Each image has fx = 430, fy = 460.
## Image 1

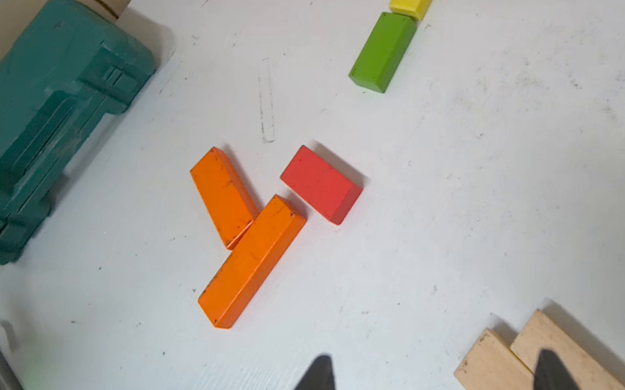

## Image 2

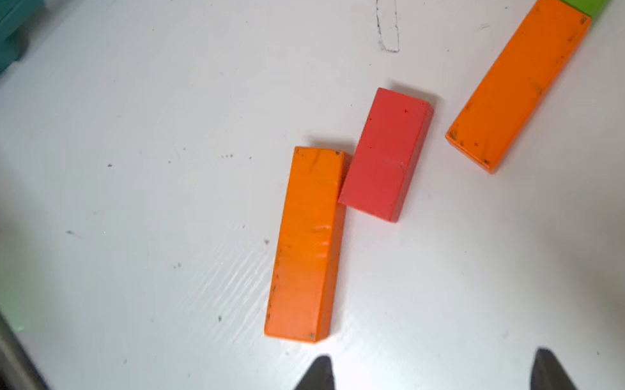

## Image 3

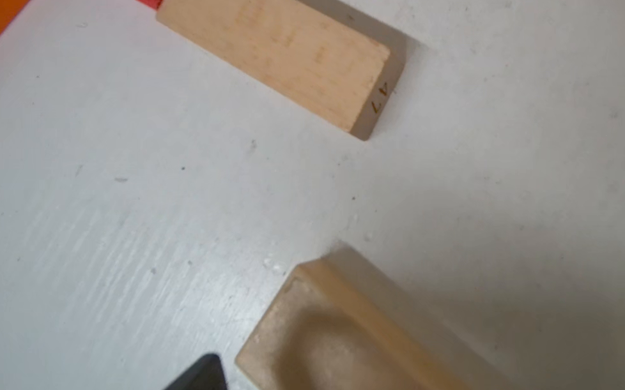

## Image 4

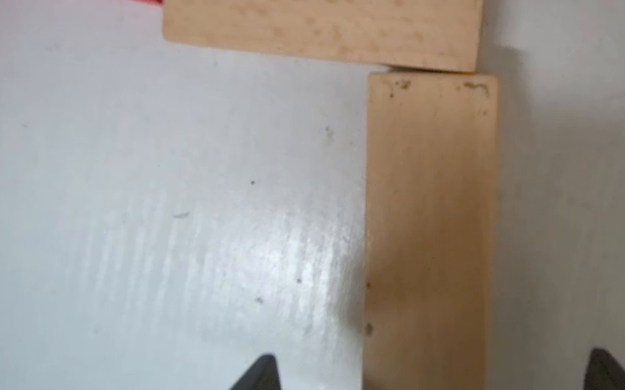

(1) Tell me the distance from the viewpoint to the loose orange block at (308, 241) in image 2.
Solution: 22.8 centimetres
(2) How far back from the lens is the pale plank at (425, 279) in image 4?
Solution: 9.3 centimetres
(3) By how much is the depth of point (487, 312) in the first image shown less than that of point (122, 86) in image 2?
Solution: 7.0 centimetres
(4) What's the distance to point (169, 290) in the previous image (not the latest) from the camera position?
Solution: 15.1 centimetres
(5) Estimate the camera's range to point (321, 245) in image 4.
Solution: 11.9 centimetres
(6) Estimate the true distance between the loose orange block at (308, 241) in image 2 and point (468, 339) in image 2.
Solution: 9.0 centimetres
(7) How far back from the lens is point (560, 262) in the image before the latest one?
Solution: 10.4 centimetres
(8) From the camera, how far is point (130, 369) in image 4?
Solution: 14.5 centimetres
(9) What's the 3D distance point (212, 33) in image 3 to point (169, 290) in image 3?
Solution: 7.5 centimetres
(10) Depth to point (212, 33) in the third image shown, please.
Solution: 13.7 centimetres
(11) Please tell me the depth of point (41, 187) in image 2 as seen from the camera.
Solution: 32.2 centimetres
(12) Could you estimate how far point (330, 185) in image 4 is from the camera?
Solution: 11.4 centimetres
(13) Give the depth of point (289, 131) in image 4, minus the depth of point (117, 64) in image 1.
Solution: -36.6 centimetres
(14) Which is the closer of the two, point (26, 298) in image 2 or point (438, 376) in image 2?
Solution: point (438, 376) in image 2
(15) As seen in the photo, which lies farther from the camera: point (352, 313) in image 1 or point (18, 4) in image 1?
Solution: point (18, 4) in image 1
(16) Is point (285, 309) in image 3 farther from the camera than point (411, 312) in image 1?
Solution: no
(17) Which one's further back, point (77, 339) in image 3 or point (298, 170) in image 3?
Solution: point (77, 339) in image 3
